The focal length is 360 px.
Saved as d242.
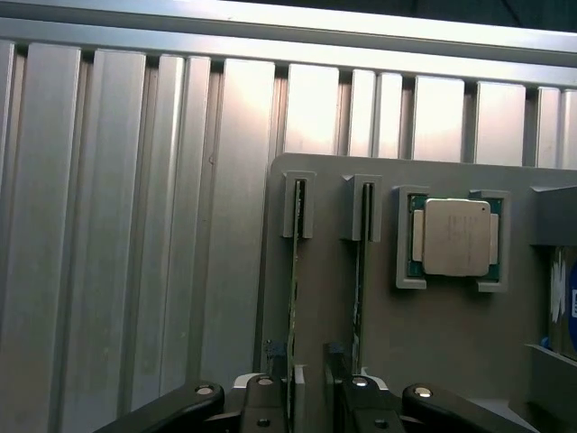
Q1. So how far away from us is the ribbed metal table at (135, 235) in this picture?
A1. Looks like 21.4 cm.

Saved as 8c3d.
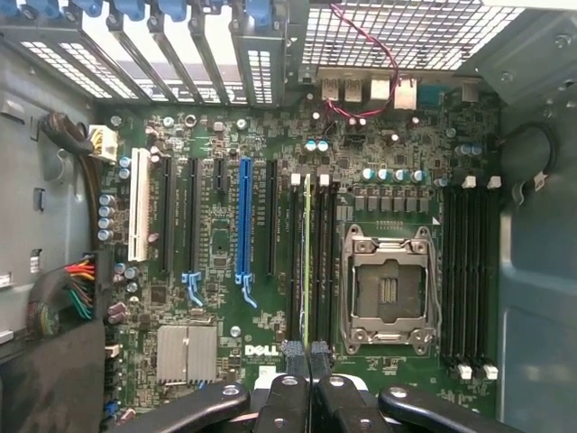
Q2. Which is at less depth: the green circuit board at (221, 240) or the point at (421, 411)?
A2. The point at (421, 411) is the nearer one.

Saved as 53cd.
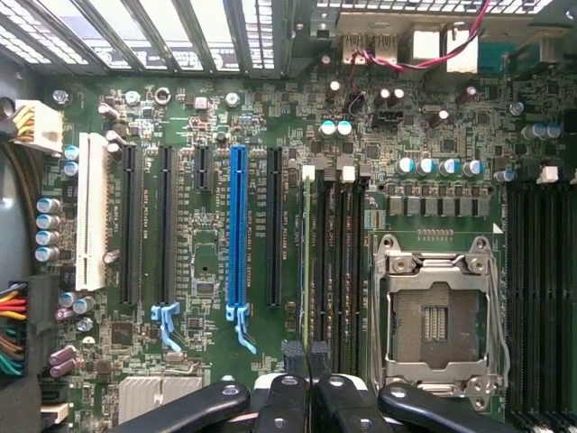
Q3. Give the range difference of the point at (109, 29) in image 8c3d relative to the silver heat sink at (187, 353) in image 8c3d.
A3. About -9.9 cm.

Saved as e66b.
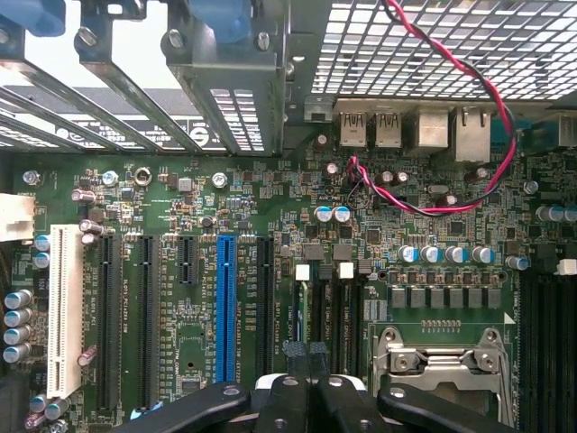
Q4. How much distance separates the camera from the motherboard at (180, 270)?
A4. It's about 18.5 cm away.

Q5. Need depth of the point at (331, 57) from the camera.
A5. 12.1 cm, roughly.

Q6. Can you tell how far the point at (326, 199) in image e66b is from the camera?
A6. About 19.4 cm.

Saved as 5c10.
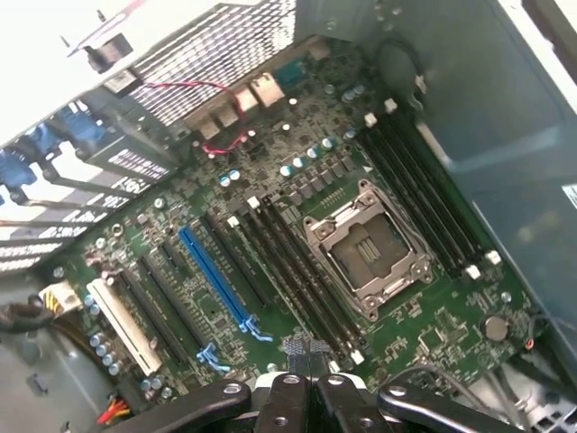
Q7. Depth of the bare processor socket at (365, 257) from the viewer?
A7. Its depth is about 29.5 cm.

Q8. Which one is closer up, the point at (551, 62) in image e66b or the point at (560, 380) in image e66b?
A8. The point at (551, 62) in image e66b is closer to the camera.

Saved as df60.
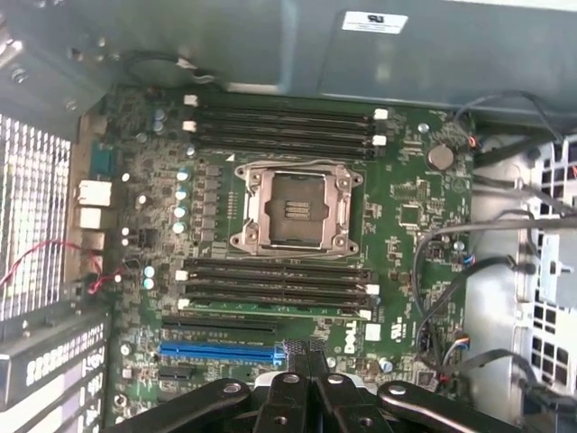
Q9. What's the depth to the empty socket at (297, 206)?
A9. 28.7 cm or so.

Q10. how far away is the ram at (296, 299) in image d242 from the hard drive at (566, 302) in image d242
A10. They're about 15.0 cm apart.

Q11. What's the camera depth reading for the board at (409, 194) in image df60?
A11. Maybe 29.2 cm.

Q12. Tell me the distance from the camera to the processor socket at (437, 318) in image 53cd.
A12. 20.9 cm from the camera.

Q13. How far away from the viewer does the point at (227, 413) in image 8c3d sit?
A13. Estimated at 8.2 cm.

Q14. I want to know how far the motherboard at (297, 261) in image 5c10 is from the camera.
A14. Depth: 29.4 cm.

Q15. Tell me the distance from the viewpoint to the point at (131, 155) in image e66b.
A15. Looks like 19.1 cm.

